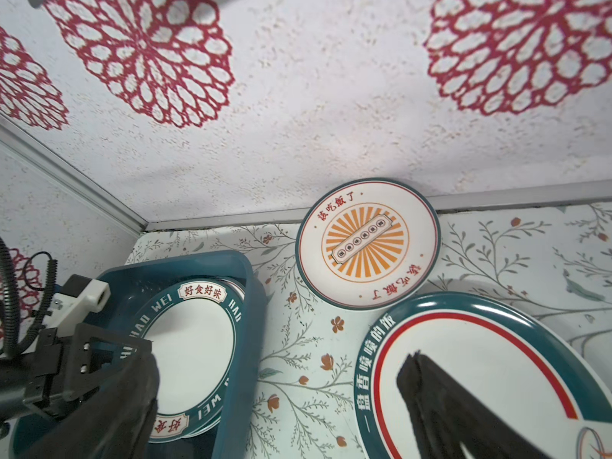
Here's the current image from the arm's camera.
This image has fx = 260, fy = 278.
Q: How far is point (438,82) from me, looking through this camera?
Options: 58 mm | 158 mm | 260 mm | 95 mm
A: 260 mm
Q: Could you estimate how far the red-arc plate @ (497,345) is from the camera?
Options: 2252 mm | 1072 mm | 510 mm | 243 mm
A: 243 mm
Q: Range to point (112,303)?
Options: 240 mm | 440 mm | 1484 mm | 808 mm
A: 440 mm
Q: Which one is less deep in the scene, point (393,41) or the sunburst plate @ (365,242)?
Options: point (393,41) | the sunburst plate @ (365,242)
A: point (393,41)
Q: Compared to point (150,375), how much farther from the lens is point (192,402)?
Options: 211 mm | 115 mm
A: 211 mm
